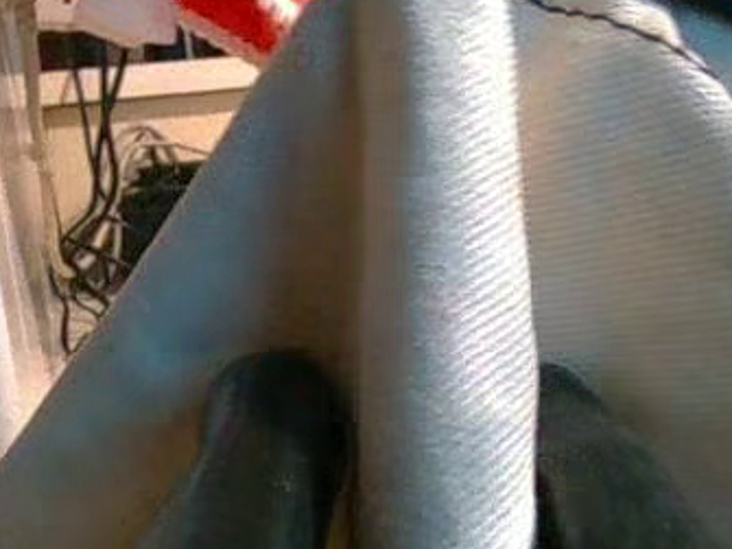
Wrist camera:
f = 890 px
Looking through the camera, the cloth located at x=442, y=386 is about 73 mm away.
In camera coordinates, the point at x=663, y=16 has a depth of 91 mm.
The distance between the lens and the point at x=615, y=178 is 90 mm.
